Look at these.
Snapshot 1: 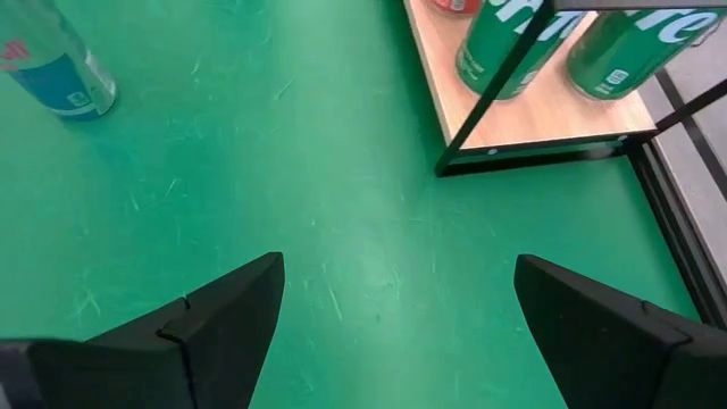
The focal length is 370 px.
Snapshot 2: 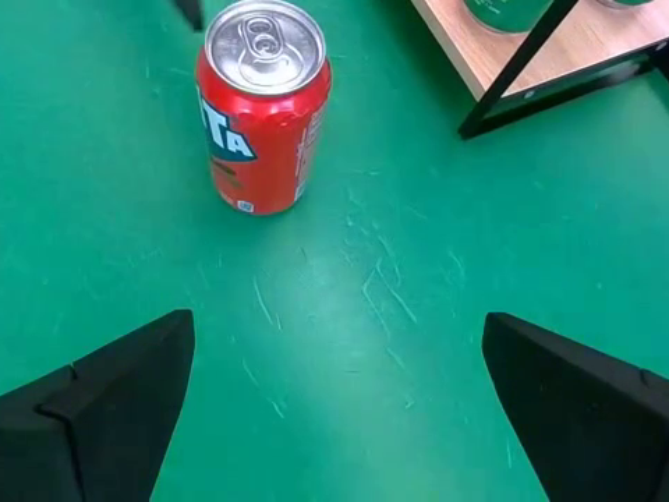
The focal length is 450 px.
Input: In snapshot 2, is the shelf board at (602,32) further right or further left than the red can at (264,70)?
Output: Right
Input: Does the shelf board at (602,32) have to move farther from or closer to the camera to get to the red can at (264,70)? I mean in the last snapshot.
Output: Closer
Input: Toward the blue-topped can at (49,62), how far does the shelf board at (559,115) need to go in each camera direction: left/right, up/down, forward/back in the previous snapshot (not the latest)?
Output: 389 mm left, 21 mm up and 68 mm back
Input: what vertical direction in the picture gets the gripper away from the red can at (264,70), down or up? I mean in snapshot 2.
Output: Down
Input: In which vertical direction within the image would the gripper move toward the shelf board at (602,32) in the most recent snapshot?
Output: Up
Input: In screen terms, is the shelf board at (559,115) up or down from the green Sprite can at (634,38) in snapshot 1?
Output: Down
